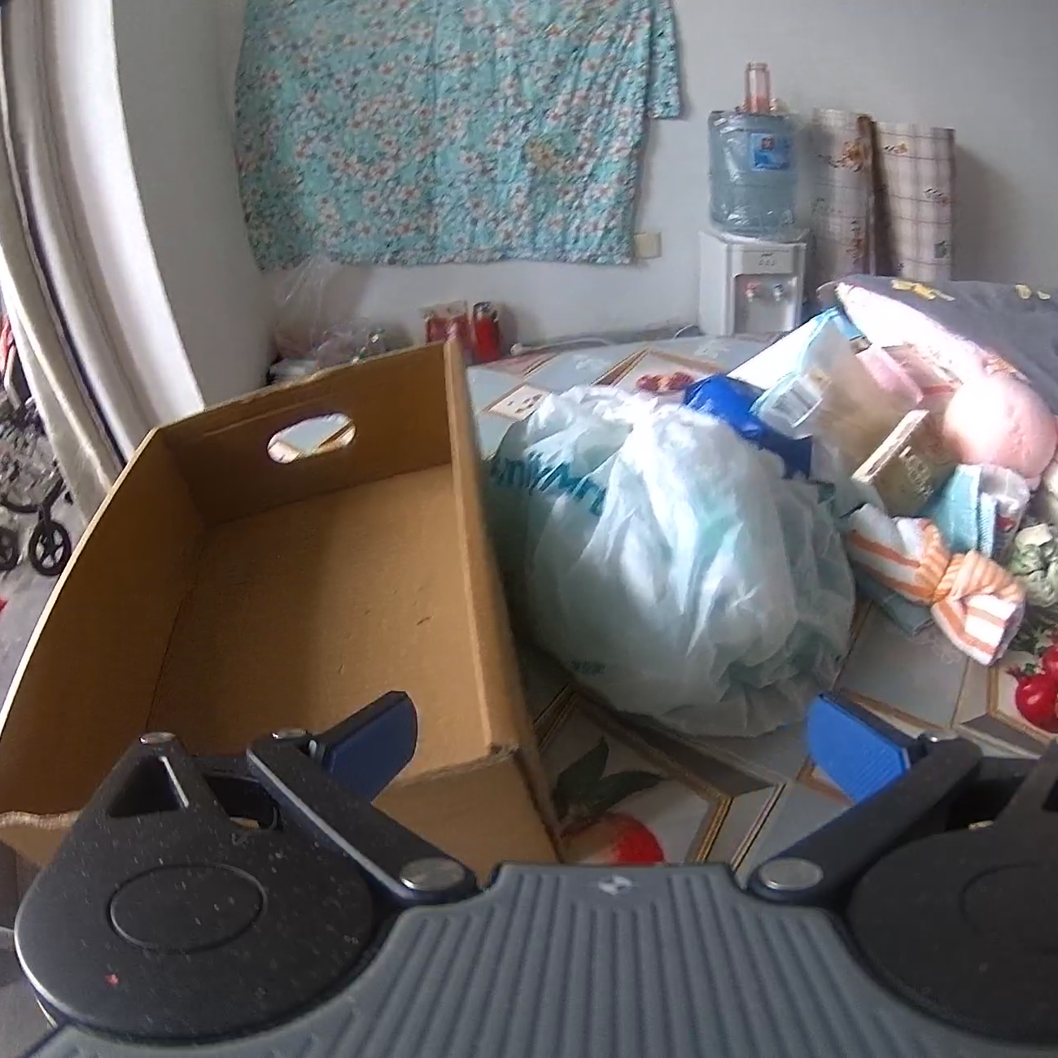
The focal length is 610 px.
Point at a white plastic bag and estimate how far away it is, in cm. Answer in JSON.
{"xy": [663, 560], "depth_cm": 28.4}
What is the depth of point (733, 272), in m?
1.593
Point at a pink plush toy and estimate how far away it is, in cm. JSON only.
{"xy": [998, 420], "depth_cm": 37.7}
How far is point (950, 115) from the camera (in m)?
1.410
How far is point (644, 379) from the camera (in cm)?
65.3
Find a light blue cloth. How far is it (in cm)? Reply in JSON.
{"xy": [401, 130], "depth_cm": 138.4}
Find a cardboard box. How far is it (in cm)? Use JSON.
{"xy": [238, 592], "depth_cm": 41.4}
